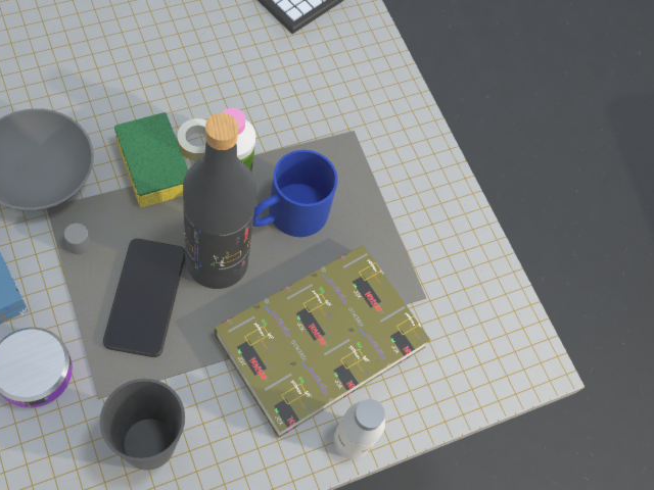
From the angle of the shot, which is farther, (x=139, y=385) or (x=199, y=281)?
(x=199, y=281)

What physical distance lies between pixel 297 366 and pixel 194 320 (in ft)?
0.454

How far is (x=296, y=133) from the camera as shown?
1.177m

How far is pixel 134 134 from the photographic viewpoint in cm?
110.1

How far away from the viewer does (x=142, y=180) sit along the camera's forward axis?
1075 millimetres

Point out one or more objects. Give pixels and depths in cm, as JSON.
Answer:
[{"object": "mug", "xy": [300, 186], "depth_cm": 113.6}, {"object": "book", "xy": [320, 339], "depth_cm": 102.6}]

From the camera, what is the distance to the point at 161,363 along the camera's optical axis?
1019 mm

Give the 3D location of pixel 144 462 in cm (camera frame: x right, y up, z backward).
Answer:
(-18.2, -21.8, -88.5)

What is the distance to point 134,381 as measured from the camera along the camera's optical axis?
89.8 centimetres

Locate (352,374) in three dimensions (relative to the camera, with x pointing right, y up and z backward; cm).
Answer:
(2.9, -14.8, -101.3)

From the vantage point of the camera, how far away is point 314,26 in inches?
49.48

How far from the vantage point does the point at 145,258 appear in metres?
1.063

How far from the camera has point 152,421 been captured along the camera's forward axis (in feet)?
3.244

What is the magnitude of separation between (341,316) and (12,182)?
17.20 inches

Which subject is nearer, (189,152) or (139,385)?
(139,385)

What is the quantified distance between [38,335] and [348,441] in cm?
36.2

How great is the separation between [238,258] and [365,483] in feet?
2.643
